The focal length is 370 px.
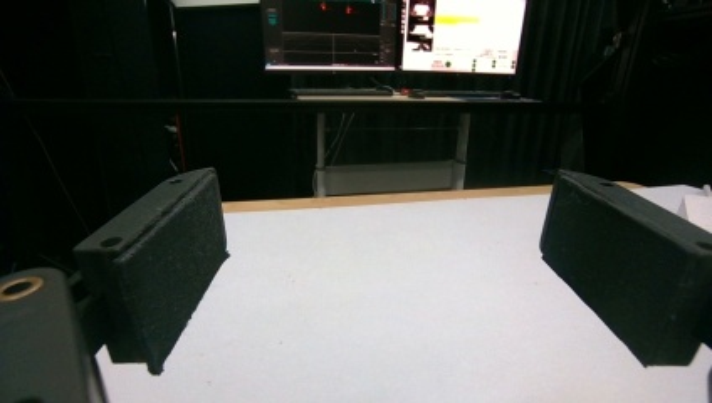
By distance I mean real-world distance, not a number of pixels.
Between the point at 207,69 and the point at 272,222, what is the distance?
182.2 centimetres

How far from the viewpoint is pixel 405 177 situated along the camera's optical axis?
6.740 ft

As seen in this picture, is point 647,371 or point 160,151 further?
point 160,151

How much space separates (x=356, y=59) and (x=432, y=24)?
1.336ft

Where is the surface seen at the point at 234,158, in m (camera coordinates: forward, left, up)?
(2.111, 0.707, 0.250)

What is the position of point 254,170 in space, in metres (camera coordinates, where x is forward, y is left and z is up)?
(2.144, 0.599, 0.185)

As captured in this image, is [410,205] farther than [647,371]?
Yes

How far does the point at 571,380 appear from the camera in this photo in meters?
0.204

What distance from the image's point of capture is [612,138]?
4.589 ft

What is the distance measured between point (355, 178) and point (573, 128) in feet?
3.404

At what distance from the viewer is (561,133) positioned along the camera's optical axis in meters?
2.504

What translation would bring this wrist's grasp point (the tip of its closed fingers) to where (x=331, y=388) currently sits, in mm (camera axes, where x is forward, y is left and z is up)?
(86, 23, -100)

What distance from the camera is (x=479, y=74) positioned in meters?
1.863

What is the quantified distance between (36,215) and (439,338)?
4.527ft

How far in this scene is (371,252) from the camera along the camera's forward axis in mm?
354

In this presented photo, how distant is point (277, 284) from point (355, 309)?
71 millimetres

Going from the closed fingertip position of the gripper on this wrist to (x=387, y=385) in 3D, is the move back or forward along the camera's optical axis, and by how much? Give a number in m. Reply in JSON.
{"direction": "forward", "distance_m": 0.088}

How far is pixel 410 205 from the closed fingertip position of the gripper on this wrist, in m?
0.380

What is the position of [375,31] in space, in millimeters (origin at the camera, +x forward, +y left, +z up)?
(1720, -90, 808)

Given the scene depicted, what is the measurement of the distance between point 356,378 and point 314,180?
5.927 feet

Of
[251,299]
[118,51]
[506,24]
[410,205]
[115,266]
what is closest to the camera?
[115,266]

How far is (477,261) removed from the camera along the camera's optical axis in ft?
1.115

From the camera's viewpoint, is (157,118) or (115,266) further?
(157,118)

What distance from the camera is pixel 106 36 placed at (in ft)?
4.042

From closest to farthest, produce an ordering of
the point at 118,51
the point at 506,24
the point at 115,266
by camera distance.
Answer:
the point at 115,266, the point at 118,51, the point at 506,24

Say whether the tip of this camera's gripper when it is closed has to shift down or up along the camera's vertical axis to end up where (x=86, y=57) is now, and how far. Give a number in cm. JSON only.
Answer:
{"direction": "up", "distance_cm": 45.7}

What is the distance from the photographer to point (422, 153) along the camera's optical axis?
2.287 metres
